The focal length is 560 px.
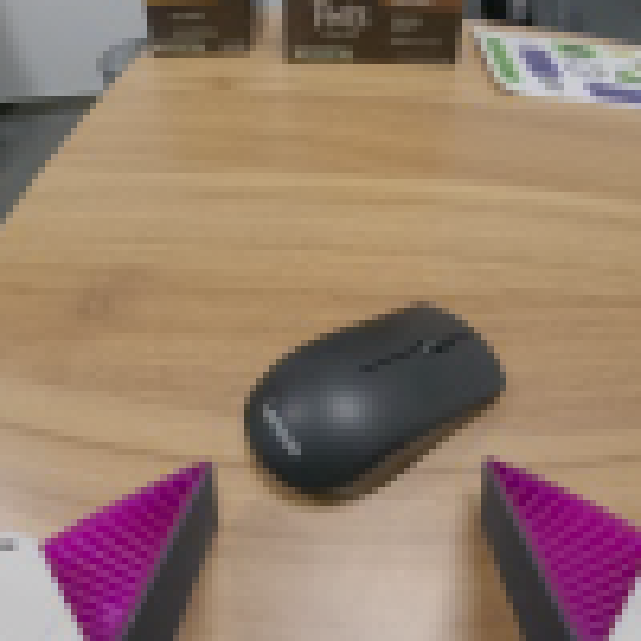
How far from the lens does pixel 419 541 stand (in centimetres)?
19.5

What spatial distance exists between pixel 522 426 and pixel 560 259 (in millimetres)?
110

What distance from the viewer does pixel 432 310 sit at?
0.24 m

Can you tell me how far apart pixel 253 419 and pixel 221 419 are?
0.100 feet

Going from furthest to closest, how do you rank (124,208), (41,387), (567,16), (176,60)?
(567,16), (176,60), (124,208), (41,387)

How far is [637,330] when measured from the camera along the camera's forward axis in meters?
0.25

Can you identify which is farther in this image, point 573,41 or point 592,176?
point 573,41

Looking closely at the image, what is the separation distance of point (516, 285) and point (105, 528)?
0.23 m

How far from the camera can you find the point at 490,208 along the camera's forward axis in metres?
0.31

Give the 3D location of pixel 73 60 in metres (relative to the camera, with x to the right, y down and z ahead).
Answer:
(-0.891, -0.888, 1.692)

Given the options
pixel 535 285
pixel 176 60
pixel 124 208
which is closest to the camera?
pixel 535 285

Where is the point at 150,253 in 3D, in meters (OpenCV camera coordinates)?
(-0.093, -0.035, 0.296)

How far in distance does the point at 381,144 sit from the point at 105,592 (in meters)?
0.32

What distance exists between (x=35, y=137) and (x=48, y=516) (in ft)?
6.34

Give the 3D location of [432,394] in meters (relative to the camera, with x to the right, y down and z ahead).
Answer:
(0.042, 0.029, 0.210)

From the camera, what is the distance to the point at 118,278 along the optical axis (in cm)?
28.5

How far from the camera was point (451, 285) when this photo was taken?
0.907 feet

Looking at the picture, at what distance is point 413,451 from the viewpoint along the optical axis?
8.23 inches

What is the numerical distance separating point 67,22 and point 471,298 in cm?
189.8

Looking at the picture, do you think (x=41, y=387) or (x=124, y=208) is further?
(x=124, y=208)

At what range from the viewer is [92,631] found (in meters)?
0.08

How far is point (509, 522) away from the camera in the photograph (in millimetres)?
129

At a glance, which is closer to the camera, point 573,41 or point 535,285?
point 535,285
